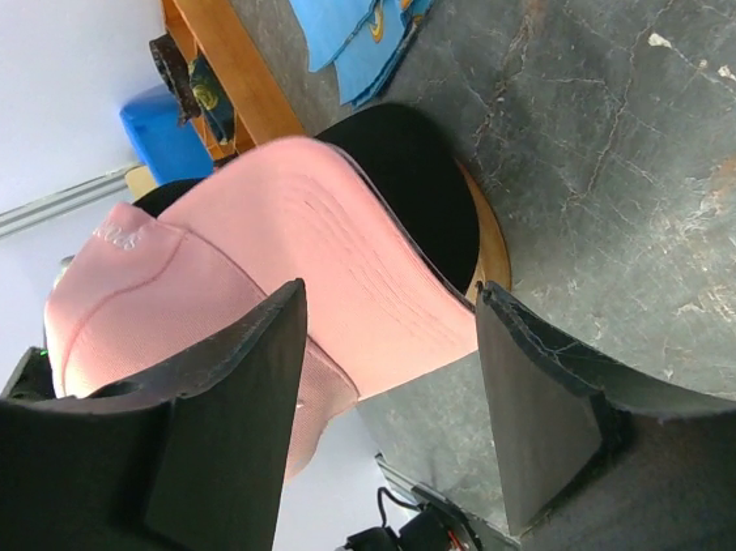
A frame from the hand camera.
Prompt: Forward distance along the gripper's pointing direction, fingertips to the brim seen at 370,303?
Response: 1.7 in

